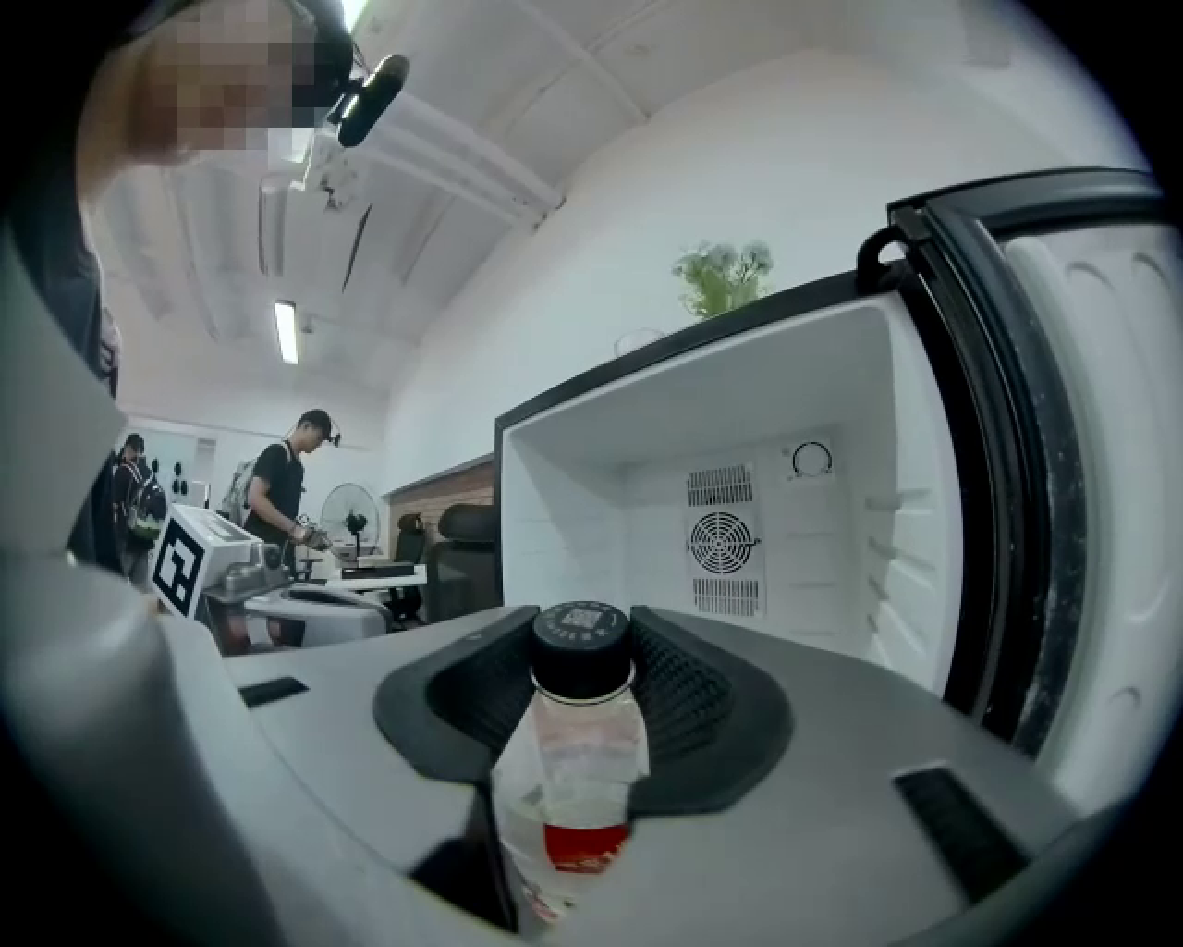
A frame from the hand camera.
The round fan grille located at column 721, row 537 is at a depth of 13.9 inches.
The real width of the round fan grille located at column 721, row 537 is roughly 3.4 inches.
